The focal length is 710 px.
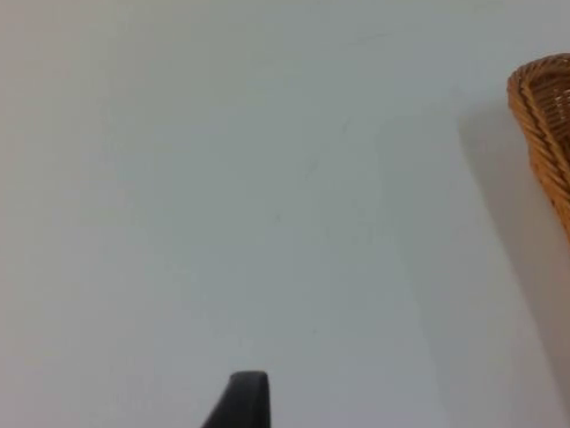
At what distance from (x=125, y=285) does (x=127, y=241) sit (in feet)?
0.132

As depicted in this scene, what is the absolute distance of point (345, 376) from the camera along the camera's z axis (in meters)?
0.438

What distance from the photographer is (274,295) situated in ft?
1.582

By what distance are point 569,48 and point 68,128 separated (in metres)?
0.444

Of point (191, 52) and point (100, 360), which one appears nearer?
point (100, 360)

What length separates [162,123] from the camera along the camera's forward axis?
60.9 cm

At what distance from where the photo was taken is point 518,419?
412 millimetres

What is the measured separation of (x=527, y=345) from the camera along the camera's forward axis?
0.443 m

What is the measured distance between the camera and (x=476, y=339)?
1.470 feet

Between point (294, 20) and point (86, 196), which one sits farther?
point (294, 20)

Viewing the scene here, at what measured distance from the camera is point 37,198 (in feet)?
1.844

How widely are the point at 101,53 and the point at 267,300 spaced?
33.6cm

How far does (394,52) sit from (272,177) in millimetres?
187

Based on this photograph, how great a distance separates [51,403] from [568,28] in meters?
0.536

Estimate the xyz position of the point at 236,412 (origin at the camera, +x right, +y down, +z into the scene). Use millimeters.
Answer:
(-9, 37, 132)

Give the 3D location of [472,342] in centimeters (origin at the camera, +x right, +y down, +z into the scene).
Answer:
(11.8, 8.1, 44.7)

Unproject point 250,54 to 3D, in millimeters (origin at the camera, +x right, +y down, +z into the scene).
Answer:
(-32, -148, 665)

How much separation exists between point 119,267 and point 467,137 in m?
0.289

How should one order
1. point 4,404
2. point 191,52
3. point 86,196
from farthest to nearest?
point 191,52 > point 86,196 > point 4,404

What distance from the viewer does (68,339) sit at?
472 mm

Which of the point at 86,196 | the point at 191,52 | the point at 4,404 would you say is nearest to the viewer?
the point at 4,404

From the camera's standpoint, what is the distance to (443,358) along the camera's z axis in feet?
1.448

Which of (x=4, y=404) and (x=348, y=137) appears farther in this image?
(x=348, y=137)
